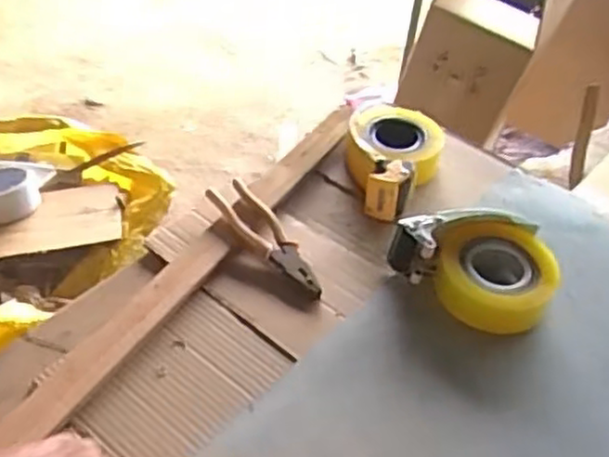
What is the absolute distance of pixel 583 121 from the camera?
2.02 m

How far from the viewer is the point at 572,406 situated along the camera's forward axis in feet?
2.33

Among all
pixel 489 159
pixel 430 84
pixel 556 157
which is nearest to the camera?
pixel 489 159

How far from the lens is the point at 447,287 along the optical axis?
2.507ft

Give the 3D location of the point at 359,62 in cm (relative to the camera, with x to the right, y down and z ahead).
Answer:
(19.3, -58.2, 251.7)

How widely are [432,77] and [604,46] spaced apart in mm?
546

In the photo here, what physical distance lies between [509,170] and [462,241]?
0.650 ft

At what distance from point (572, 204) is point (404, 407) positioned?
1.256ft

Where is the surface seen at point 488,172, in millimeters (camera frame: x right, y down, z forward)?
(244, -74, 959)

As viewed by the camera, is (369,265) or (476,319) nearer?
(476,319)

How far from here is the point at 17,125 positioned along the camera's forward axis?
1.02 meters

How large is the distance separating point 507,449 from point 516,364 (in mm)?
101

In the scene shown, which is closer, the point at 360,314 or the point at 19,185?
the point at 360,314

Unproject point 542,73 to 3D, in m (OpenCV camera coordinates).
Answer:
(0.653, -0.425, 2.000)

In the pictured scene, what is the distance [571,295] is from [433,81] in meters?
0.97

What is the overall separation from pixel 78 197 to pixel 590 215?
67.2 cm

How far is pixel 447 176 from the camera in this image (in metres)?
0.97

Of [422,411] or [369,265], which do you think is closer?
[422,411]

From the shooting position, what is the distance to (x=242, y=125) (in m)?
2.33

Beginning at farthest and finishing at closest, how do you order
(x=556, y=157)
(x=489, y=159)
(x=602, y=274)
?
1. (x=556, y=157)
2. (x=489, y=159)
3. (x=602, y=274)

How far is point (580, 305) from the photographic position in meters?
0.81

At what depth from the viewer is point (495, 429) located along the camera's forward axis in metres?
0.68

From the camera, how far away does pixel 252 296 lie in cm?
78.6
